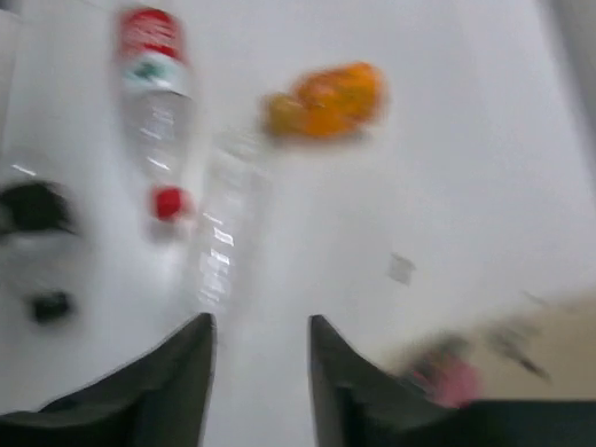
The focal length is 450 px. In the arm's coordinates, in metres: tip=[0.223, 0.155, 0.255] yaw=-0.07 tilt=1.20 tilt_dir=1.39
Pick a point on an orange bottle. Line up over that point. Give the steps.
Orange bottle: pixel (324, 101)
Going straight down, the gripper lands at: (188, 378)
Offset right in the picture ≈ 0.108 m
Offset up in the picture ≈ 0.262 m
Picture right, in the arm's axes = (cos(yaw), sin(yaw)) = (cos(-0.07), sin(-0.07)) = (0.998, -0.070)
Picture up, in the arm's axes = (-sin(yaw), cos(yaw)) = (0.070, 0.998)
Move = offset right × picture right + offset up × picture up = 0.108 × (0.998, -0.070) + 0.262 × (0.070, 0.998) = (0.126, 0.254) m
New position = tip + move = (0.223, 0.155) + (0.126, 0.254) = (0.349, 0.409) m
Distance to move = √(0.126² + 0.254²) = 0.284 m
Already lined up (within 0.02 m)? 0.284 ≥ 0.02, so no
